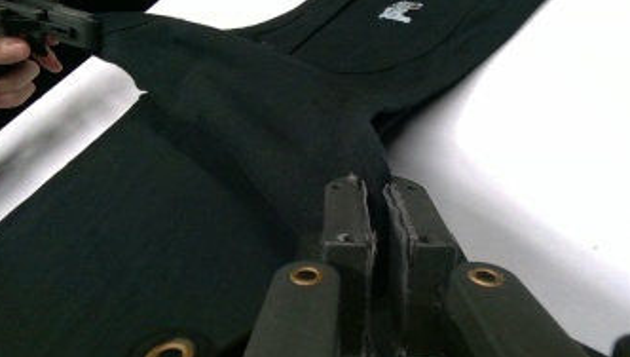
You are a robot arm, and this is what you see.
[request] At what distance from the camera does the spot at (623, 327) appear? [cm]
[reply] 13.5 centimeters
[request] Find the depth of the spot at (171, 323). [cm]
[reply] 21.8 centimeters
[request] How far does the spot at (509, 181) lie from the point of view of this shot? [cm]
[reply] 18.6 centimeters
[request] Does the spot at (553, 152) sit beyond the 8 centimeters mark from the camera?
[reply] yes
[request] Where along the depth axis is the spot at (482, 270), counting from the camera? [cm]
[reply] 6.8 centimeters
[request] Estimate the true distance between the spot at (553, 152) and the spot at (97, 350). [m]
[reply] 0.257 meters
